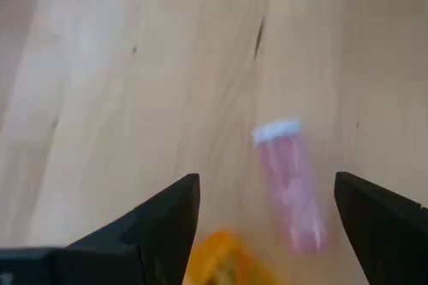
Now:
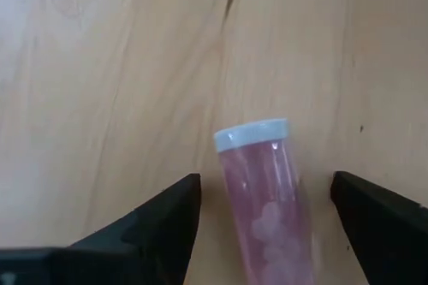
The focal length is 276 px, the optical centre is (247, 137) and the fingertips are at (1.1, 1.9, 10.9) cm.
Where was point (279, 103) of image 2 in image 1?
[297, 110]
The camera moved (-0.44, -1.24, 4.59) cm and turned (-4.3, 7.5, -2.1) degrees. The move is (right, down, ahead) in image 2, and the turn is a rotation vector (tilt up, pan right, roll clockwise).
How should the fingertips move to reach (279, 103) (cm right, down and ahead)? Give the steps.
In image 1: (297, 110)
Lens distortion: small
Corrected for the turn = (297, 110) rotated by (4.3, -7.5, 2.1) degrees = (262, 91)
Parallax in x = 262 - 279 = -17 px
Pixels from centre = 262 - 247 = 15 px
Depth = (focal length * move right - pixels from centre * move ahead) / parallax = (276 * (-0.44) - 15 * 4.59) / (-17) = (-121.44 - 68.85) / (-17) = -190.29 / (-17) = 11.2 cm
Right of the camera = (x - centre x) * depth / focal length = (279 - 247) * 11.2 / 276 = 1.3 cm
Down from the camera = (y - centre y) * depth / focal length = (103 - 137) * 11.2 / 276 = -1.4 cm
From the fingertips = (right, down, depth) - fingertips = (1.3, -1.4, 11.2) - (1.1, 1.9, 10.9) = (0.2, -3.3, 0.3) cm
If I closed now, would that point be between the fingertips? no
